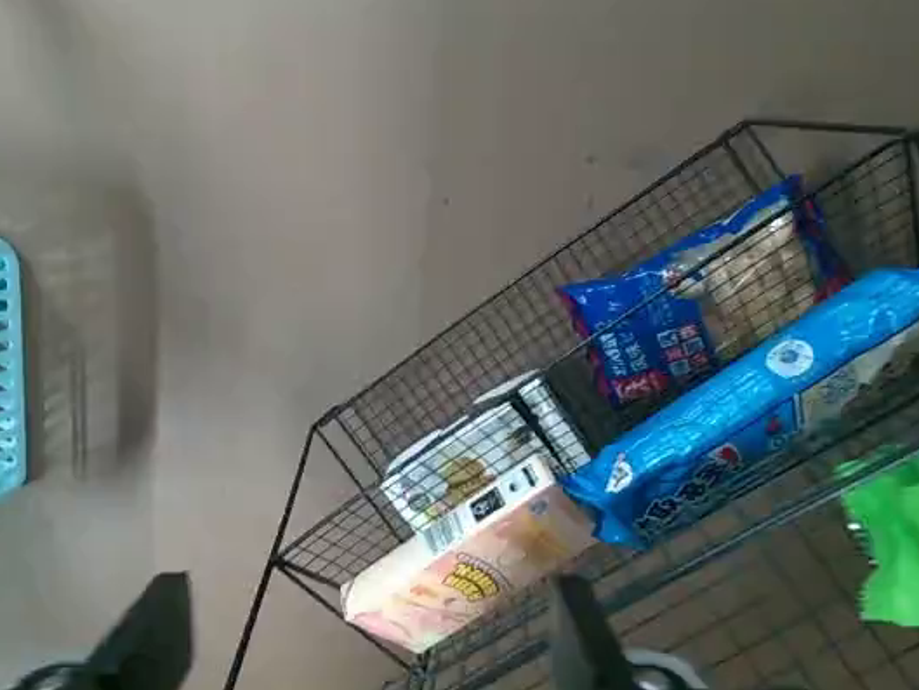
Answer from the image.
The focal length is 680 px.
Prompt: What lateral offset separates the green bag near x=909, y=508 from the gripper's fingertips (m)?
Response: Right by 0.143 m.

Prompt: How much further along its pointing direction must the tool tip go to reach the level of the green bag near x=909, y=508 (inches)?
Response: 1.0 in.

